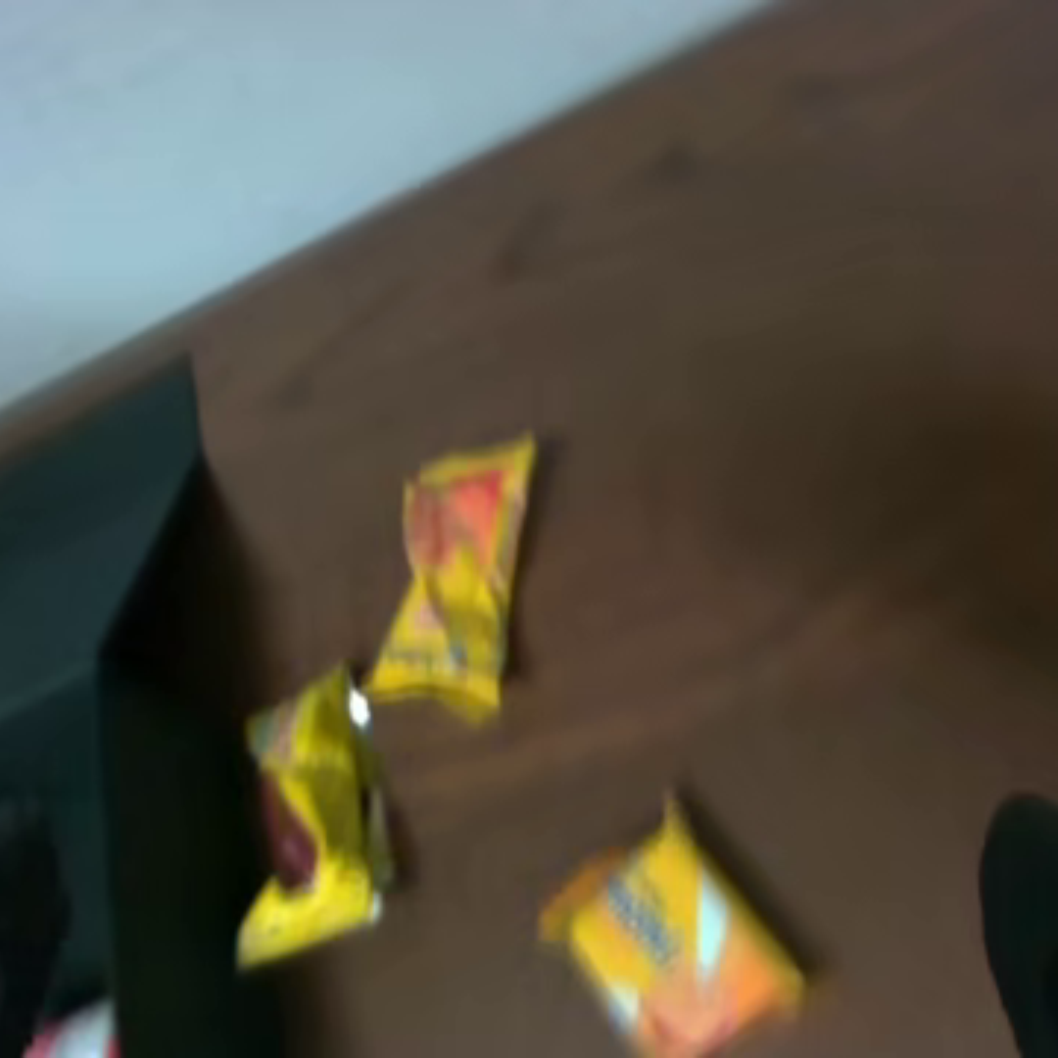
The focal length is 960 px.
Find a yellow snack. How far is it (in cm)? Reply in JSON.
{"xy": [695, 974], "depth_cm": 27.8}
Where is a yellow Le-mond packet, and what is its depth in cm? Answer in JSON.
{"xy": [465, 498], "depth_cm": 38.0}
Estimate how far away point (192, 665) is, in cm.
43.8
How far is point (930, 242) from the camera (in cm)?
38.3
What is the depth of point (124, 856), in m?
0.319
